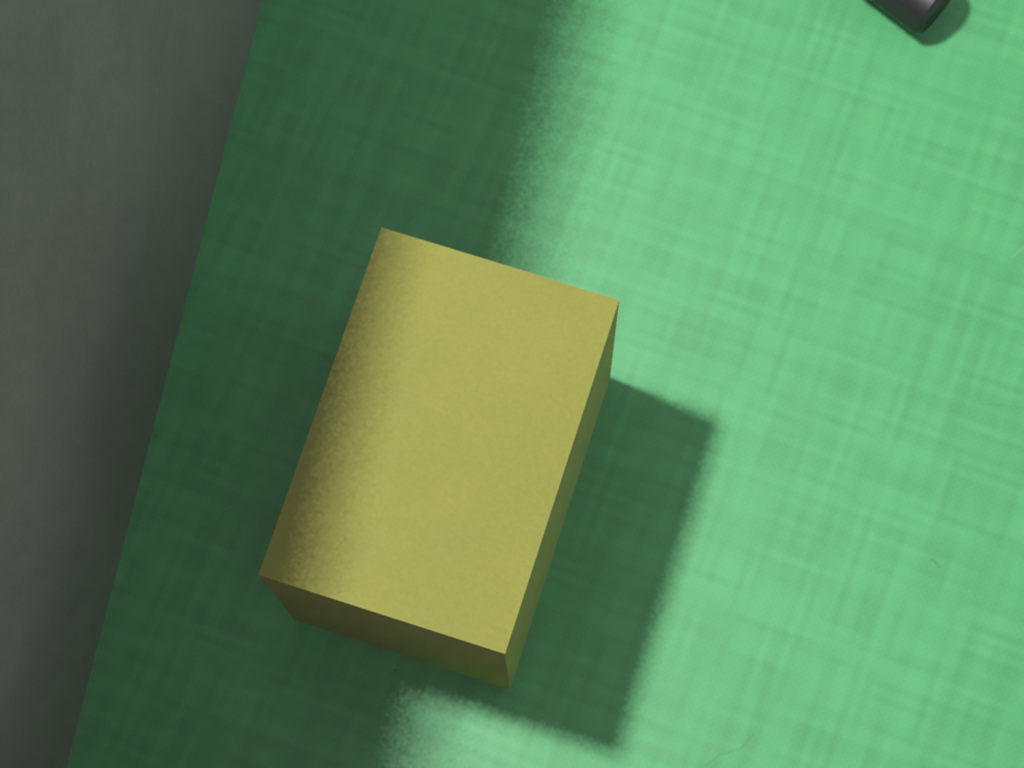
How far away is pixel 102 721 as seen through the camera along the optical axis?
40.3 centimetres

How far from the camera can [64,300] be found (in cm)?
33.8

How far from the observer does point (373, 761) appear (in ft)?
1.314

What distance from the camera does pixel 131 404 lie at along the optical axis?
0.395 metres

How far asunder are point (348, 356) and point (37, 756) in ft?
0.292

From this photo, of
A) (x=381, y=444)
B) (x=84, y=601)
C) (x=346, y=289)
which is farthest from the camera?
(x=346, y=289)

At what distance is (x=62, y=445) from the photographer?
354 millimetres

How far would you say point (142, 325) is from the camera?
0.391m

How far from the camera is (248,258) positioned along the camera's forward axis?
0.424 meters

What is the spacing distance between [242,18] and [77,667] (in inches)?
5.03

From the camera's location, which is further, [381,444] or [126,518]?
[126,518]

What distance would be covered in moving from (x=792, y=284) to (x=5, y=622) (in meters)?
0.165

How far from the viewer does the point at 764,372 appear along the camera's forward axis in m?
0.417

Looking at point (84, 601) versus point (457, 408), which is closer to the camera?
point (457, 408)

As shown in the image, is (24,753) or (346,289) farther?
(346,289)

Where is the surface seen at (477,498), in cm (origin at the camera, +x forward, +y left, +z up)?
(35.9, 0.6, -1.9)

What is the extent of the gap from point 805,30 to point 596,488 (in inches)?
4.01

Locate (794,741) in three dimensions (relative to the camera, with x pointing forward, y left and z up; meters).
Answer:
(0.400, -0.052, -0.065)

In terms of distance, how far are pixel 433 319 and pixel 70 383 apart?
0.199 ft

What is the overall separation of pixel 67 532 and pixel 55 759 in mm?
49

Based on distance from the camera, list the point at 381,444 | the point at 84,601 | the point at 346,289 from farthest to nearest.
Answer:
the point at 346,289 > the point at 84,601 > the point at 381,444

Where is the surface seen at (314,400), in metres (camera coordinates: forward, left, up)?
(0.417, 0.038, -0.003)

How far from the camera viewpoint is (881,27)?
1.424 feet
